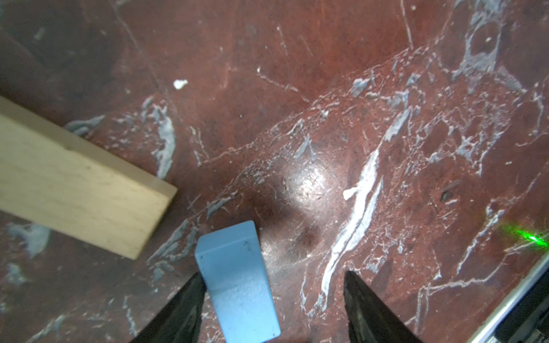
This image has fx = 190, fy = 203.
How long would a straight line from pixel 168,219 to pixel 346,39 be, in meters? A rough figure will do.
0.12 m.

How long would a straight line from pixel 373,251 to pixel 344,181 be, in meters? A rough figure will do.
0.05 m.

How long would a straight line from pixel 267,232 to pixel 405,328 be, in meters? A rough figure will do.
0.07 m.

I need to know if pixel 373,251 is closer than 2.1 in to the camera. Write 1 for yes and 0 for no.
0

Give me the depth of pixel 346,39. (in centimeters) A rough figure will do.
9 cm.

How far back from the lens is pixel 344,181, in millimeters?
111 mm.

